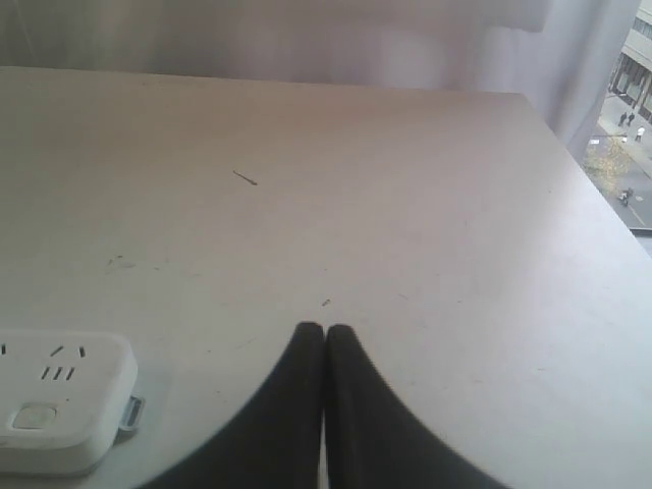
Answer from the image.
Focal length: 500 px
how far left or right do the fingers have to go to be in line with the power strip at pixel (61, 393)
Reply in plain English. Best guess: 122 millimeters left.
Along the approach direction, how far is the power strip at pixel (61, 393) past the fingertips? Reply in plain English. Close to 94 millimeters.
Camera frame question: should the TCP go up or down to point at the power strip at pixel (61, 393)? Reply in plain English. Down, in its own frame.
